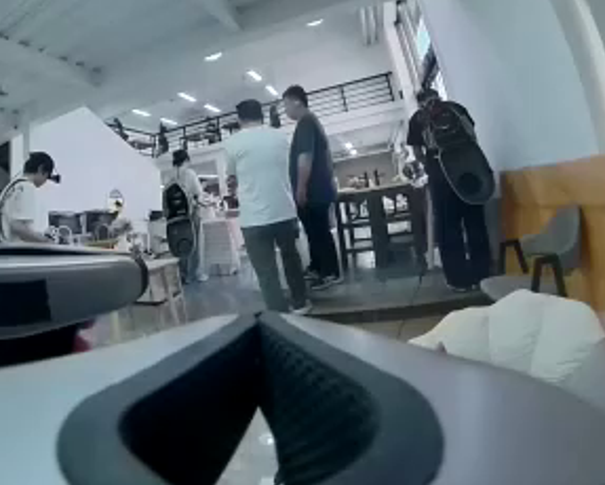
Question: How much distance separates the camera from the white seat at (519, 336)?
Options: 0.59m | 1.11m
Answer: 1.11m

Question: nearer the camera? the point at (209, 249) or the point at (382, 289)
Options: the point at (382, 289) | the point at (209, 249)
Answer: the point at (382, 289)

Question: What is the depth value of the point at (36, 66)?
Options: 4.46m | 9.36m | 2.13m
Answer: 2.13m

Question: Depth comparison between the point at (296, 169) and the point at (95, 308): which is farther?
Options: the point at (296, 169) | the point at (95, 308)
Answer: the point at (296, 169)

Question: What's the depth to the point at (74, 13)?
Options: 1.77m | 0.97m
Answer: 1.77m

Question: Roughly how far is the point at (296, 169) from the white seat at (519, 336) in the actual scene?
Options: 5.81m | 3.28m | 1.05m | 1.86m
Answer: 1.86m

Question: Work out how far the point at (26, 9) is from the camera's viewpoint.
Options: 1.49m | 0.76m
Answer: 1.49m

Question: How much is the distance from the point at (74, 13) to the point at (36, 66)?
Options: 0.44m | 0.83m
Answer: 0.83m

